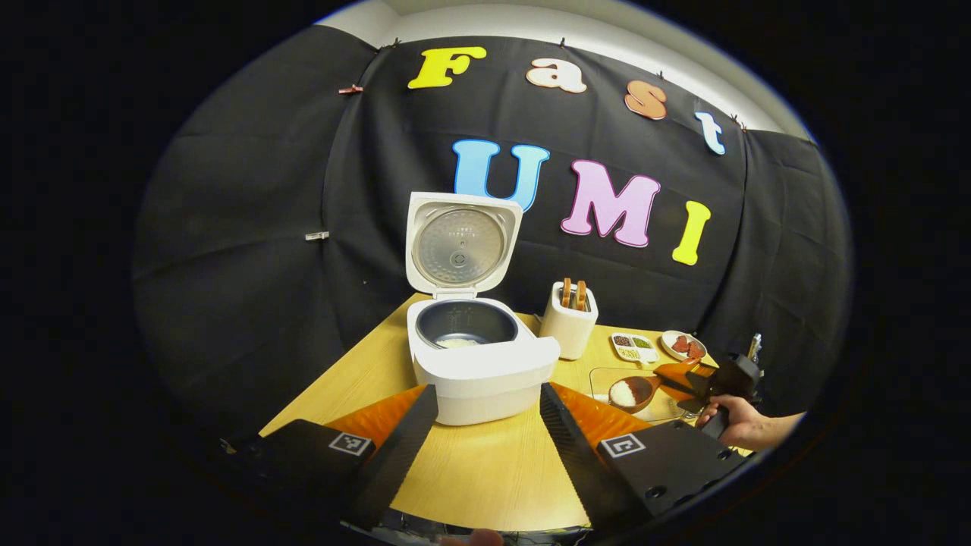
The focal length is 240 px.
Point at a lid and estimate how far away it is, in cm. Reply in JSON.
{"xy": [463, 226], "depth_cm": 46.7}
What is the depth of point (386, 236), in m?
0.833
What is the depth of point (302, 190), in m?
0.641
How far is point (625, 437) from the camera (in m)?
0.066
